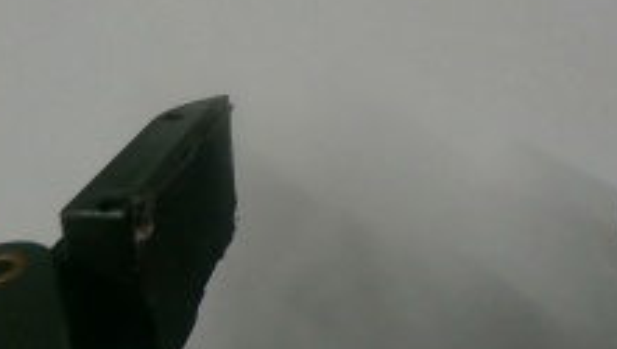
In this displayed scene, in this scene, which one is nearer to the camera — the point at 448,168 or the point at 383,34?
the point at 448,168

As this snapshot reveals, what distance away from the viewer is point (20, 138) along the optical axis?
158 mm

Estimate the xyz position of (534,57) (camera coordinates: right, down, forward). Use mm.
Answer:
(65, -34, 167)

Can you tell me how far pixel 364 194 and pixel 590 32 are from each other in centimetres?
9.0

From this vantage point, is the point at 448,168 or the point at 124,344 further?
the point at 448,168

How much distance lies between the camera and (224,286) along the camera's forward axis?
134mm

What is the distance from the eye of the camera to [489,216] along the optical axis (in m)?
0.140

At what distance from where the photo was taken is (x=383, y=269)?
134mm

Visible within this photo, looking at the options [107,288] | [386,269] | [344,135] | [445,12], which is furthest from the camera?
[445,12]

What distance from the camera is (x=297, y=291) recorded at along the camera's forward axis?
132 millimetres

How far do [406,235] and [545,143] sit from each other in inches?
1.80

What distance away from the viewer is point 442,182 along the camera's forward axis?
0.146 m

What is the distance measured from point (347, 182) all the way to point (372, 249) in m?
0.019

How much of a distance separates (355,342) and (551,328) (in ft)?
0.133

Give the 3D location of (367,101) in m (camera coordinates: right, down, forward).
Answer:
(0.016, -0.019, 0.161)

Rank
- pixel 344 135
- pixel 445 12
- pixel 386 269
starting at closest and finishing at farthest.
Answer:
pixel 386 269, pixel 344 135, pixel 445 12

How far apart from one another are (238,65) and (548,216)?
0.298 ft

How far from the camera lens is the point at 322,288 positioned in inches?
5.22

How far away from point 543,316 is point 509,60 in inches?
2.96

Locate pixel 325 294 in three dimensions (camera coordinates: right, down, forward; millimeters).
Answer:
(4, 25, 132)

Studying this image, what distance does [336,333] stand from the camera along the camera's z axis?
12.7cm

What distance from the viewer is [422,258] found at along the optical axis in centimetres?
13.5
